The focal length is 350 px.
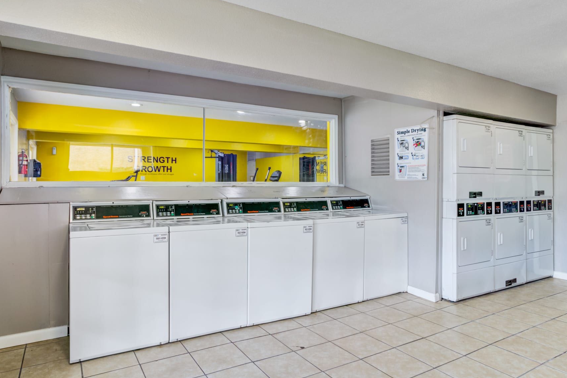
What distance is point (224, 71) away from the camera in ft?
8.43

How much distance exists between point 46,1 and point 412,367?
3.27 m

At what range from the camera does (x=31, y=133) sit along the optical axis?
3.44 meters

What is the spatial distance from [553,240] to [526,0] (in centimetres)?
412

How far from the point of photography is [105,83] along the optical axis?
3378mm

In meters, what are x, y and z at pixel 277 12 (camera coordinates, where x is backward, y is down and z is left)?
(-2.49, -1.29, 0.05)

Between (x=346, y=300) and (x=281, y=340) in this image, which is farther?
(x=346, y=300)

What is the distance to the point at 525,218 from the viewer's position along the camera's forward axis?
473 cm

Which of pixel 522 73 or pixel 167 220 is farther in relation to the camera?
pixel 522 73

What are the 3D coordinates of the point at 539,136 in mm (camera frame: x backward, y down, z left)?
(-4881, -732, -3514)

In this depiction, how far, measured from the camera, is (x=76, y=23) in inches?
73.1

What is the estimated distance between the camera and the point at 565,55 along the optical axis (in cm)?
340

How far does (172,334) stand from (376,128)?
11.0ft

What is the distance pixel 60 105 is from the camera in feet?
11.4

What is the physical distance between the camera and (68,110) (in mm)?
3524

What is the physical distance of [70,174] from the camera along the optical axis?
140 inches

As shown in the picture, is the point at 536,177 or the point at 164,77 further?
the point at 536,177

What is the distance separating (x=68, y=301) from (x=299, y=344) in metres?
2.04

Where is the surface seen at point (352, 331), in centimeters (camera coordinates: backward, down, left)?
(-321, 128, -61)

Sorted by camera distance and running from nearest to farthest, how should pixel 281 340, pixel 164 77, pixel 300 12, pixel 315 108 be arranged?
pixel 300 12, pixel 281 340, pixel 164 77, pixel 315 108

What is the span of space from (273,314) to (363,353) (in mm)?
912

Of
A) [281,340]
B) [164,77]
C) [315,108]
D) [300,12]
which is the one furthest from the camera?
[315,108]

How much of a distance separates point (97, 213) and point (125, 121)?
1263 millimetres
